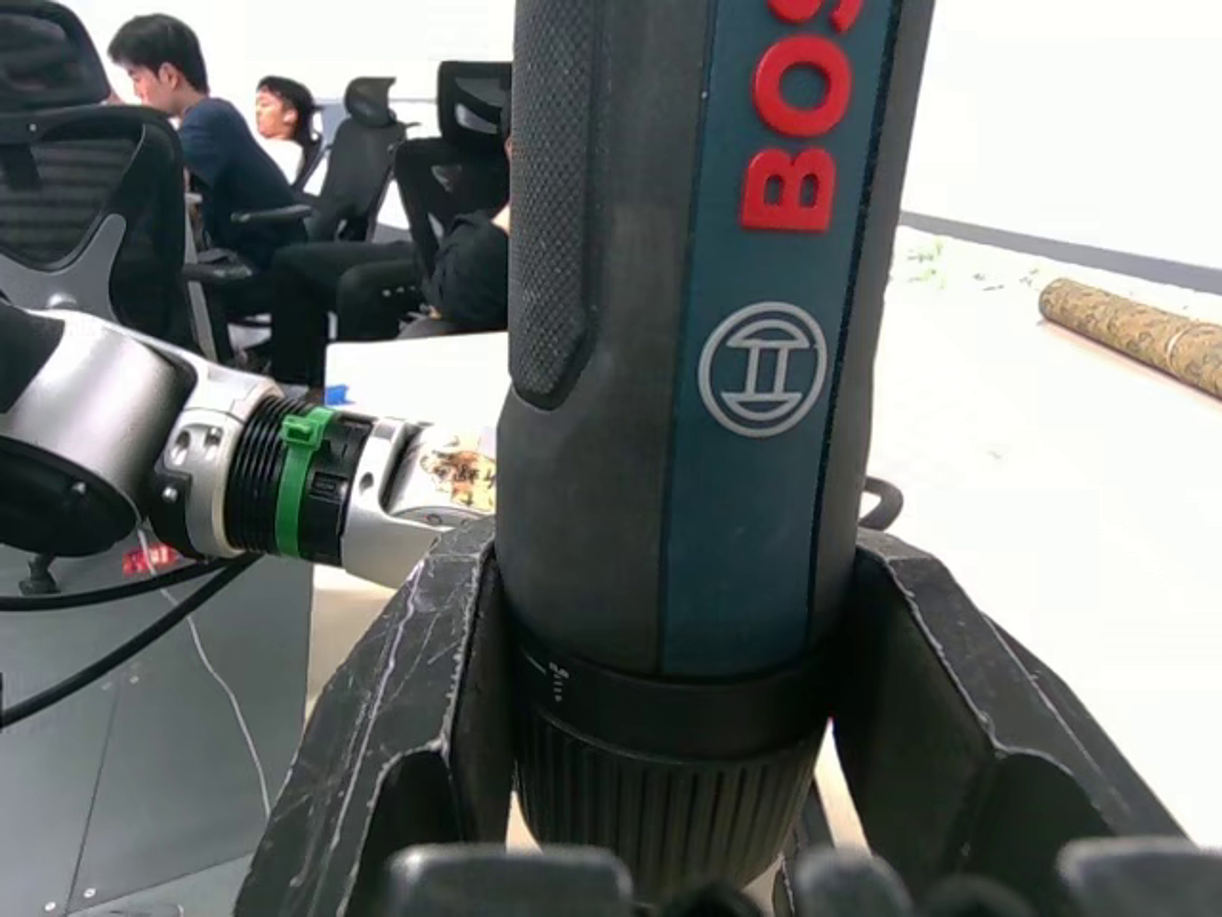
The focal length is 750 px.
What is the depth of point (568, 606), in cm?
7.1
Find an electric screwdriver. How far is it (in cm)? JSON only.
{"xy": [711, 151], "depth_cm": 5.8}
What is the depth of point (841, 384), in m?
0.064
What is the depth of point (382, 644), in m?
0.066
